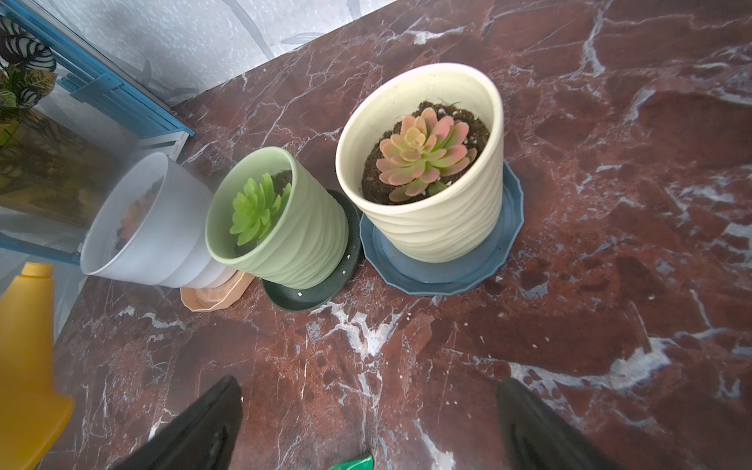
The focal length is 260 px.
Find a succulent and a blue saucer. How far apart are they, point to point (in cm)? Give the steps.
Succulent: pixel (427, 154), depth ≈ 16.9 cm
Blue saucer: pixel (419, 278), depth ≈ 22.6 cm
Offset across the image ≈ 8.3 cm
Depth offset = 22.6 - 16.9 = 5.7 cm
Distance = √(offset across the image² + depth offset²) = √(8.3² + 5.7²) = 10.1 cm
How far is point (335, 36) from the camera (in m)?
0.440
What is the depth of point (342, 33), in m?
0.435
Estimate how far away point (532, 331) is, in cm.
18.2
